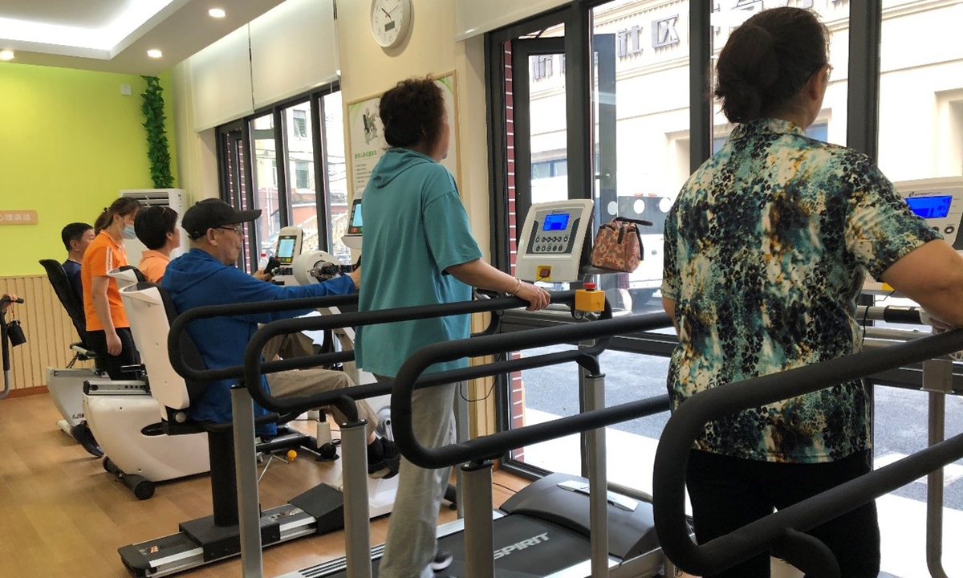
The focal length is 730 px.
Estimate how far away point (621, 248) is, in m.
2.521
